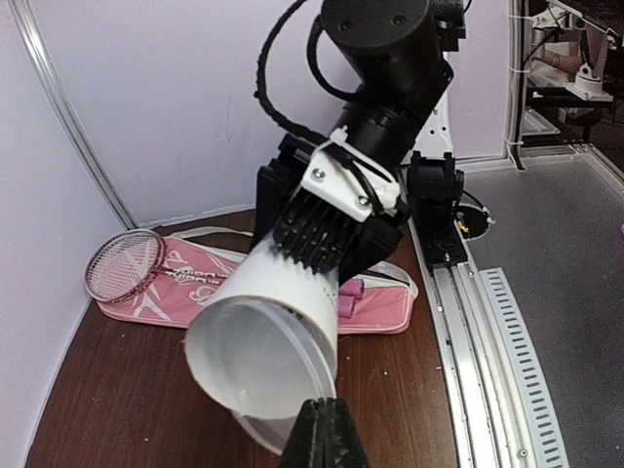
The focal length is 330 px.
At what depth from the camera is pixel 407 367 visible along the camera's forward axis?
1.284 ft

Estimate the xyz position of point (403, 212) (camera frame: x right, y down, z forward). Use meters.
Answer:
(0.055, -0.021, 0.213)

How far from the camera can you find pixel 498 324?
397 millimetres

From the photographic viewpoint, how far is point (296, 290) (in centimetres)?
12.9

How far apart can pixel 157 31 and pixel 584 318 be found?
2.968 feet

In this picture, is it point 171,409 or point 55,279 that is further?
point 55,279

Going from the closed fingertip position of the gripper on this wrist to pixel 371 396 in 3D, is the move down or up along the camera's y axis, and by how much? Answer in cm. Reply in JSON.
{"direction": "down", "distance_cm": 13.6}

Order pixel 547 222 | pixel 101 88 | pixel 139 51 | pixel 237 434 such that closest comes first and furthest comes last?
1. pixel 237 434
2. pixel 547 222
3. pixel 139 51
4. pixel 101 88

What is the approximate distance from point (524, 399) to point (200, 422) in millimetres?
420

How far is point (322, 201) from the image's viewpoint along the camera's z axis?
0.156 metres

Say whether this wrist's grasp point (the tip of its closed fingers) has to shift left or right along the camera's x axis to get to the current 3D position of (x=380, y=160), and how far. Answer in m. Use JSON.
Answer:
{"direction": "right", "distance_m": 0.039}

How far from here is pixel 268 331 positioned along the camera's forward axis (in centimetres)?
13.2

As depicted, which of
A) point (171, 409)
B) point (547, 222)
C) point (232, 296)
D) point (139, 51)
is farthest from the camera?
point (139, 51)

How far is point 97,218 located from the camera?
0.725 metres

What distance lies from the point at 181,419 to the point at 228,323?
1.225ft

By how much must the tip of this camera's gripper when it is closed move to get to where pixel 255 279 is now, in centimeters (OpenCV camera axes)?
(-2.7, -3.9, 3.6)

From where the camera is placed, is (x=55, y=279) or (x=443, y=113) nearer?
(x=443, y=113)

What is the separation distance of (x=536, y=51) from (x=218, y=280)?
0.770 m

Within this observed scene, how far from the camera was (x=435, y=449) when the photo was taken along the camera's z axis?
305 mm

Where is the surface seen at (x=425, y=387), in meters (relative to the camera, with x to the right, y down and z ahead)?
(0.129, 0.177, 0.364)

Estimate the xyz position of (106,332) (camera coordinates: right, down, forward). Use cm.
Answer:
(-42.6, 17.7, 54.3)

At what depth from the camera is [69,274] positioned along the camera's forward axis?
607mm

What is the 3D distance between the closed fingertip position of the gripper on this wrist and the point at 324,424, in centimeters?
1.9

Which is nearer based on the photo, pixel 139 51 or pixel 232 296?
pixel 232 296

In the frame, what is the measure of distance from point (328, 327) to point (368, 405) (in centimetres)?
29.5

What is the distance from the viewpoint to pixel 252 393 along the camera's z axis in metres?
0.135

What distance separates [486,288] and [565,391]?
0.639 ft
